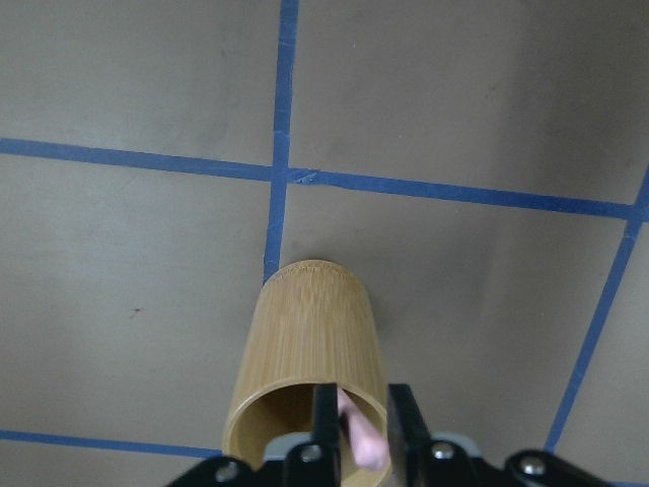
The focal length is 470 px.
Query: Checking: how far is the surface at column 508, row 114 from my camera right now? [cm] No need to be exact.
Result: The surface at column 508, row 114 sits about 28 cm away.
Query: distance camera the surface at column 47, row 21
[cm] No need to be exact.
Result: I'd estimate 26 cm.
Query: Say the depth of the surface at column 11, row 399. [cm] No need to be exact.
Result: Its depth is about 36 cm.
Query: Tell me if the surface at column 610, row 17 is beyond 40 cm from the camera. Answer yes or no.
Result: No.
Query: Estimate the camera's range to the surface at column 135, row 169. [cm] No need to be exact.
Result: Maybe 29 cm.
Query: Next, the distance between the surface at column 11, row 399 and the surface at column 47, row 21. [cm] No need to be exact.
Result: Looks like 28 cm.
